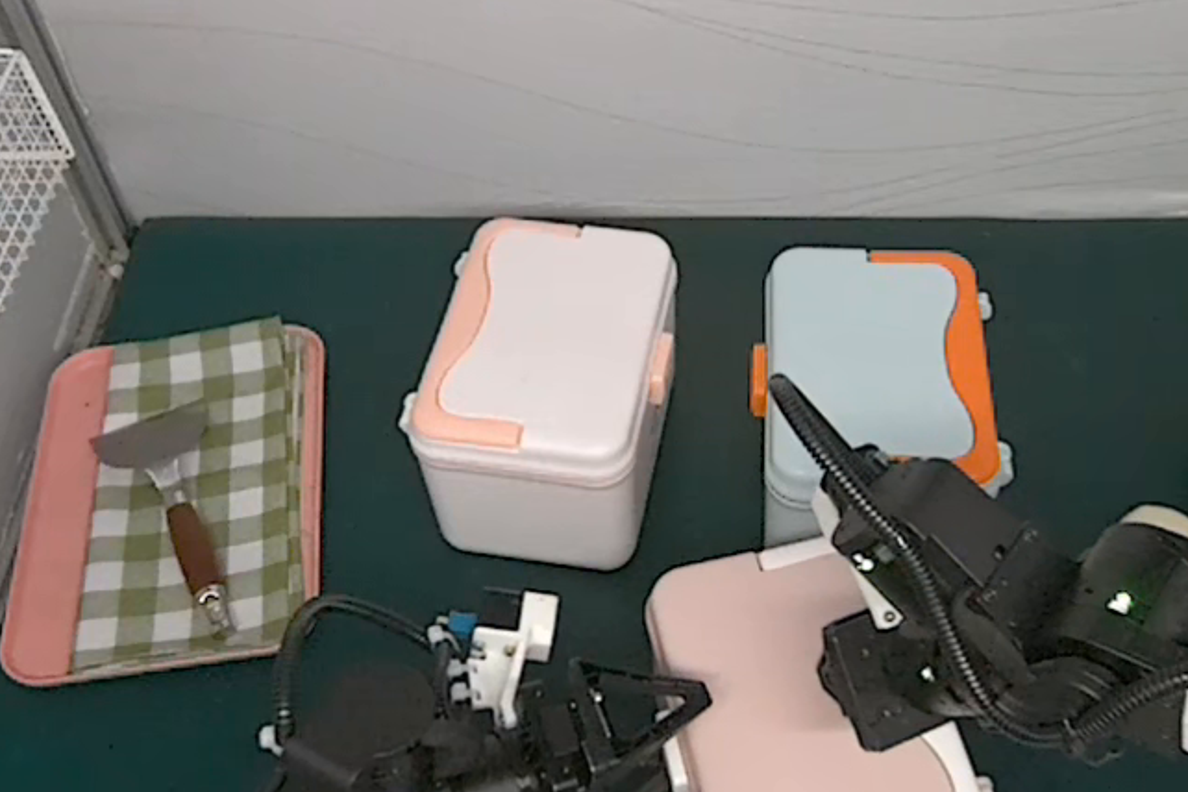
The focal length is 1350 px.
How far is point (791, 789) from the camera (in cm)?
74.9
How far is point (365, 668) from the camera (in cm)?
66.3
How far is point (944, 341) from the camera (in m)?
0.955
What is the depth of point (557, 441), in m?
0.899
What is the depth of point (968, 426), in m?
0.907
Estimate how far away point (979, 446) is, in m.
0.896
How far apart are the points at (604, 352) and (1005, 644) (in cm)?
44.1
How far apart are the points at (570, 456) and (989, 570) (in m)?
0.387
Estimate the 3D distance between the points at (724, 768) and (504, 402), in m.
0.296
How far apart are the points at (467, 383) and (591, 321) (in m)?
0.100
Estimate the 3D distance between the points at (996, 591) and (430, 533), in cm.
54.6
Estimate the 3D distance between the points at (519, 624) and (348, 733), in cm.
16.2
